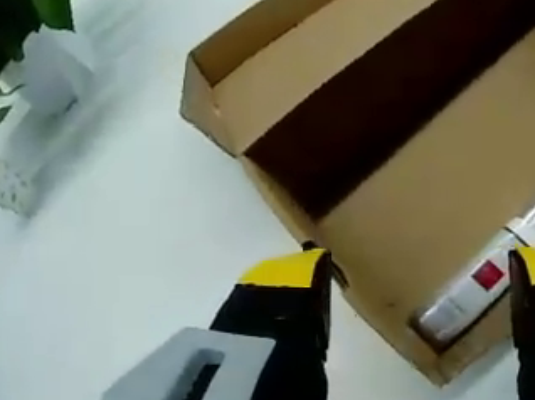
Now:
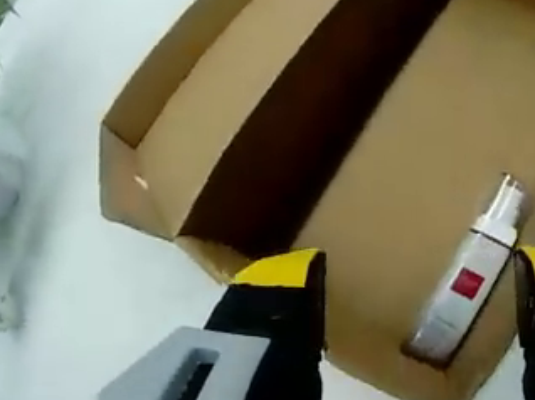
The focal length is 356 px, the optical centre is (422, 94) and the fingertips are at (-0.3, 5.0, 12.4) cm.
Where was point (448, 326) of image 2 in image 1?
[458, 311]
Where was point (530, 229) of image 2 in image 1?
out of view
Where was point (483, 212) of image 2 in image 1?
[520, 216]
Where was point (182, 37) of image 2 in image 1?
[281, 5]
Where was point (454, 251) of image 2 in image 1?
[485, 243]
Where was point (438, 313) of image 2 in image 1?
[453, 296]
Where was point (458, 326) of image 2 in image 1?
[468, 313]
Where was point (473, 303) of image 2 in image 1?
[489, 294]
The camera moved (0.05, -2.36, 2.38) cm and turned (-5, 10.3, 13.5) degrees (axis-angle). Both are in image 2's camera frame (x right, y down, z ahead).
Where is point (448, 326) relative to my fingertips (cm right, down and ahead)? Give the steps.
In image 1: (458, 311)
Lens distortion: too large to triangulate
Depth ≈ 16.5 cm
Right of the camera ≈ 1.4 cm
Down from the camera ≈ 12.8 cm
Offset = (right, down, depth) - fingertips = (1.4, 12.8, 16.5) - (-0.3, 5.0, 12.4) = (1.7, 7.8, 4.1) cm
Between the fingers? no
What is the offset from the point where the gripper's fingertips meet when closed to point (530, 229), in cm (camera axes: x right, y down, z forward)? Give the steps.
In image 1: out of view, so can't triangulate
Depth ≈ 18.4 cm
Right of the camera ≈ 6.1 cm
Down from the camera ≈ 7.6 cm
Offset = (right, down, depth) - fingertips = (6.1, 7.6, 18.4) - (-0.3, 5.0, 12.4) = (6.4, 2.6, 6.0) cm
Between the fingers? no
